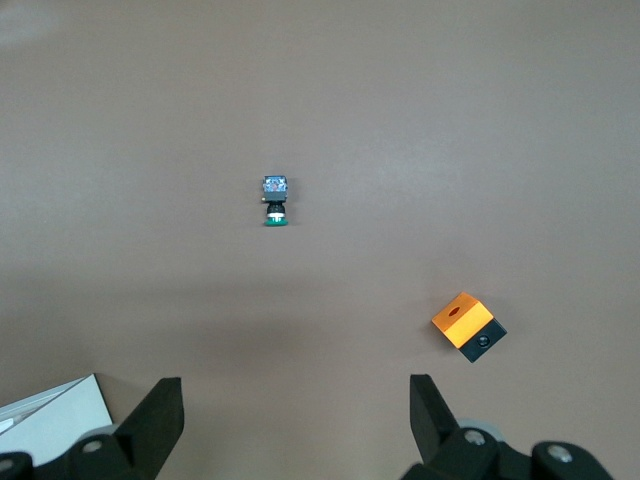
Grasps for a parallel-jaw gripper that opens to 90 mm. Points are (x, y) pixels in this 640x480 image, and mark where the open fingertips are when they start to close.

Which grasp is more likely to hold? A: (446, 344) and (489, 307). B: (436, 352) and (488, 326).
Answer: A

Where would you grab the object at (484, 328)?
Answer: [[447, 346], [490, 307]]

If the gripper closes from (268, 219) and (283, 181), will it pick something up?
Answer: No

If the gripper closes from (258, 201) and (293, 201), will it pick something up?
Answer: Yes

